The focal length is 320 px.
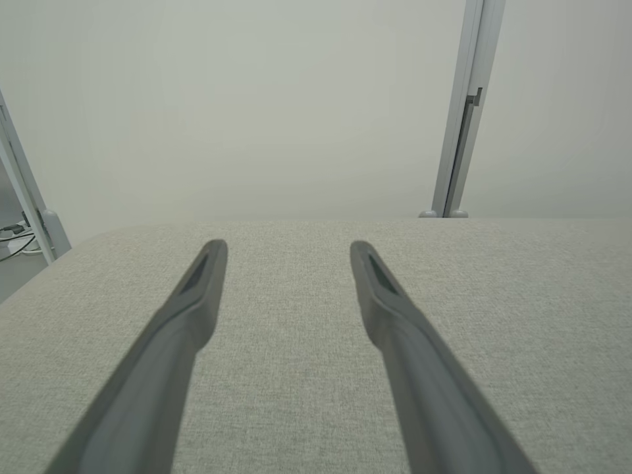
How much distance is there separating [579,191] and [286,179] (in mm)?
654

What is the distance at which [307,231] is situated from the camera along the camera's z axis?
432 mm

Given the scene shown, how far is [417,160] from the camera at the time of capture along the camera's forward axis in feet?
2.30

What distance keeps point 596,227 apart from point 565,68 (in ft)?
1.22

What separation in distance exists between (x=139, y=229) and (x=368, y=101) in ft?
1.58

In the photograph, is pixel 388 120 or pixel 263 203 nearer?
pixel 388 120

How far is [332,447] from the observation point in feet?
0.65

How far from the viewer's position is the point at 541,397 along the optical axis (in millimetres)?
220

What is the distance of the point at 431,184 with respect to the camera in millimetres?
728

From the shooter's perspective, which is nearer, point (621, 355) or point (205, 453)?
point (205, 453)

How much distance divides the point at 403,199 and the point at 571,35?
0.42 meters

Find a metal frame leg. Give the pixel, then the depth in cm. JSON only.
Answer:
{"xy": [8, 131], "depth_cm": 69.7}

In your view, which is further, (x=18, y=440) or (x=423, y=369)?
(x=18, y=440)

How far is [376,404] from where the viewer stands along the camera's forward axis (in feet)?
0.71

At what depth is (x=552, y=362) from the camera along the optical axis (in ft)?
0.79

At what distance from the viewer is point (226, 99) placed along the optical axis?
0.64 meters

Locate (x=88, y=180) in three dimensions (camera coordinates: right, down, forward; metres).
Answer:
(-0.553, -0.137, 0.747)

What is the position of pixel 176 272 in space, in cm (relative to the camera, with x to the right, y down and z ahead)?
(-15.4, 3.9, 35.2)
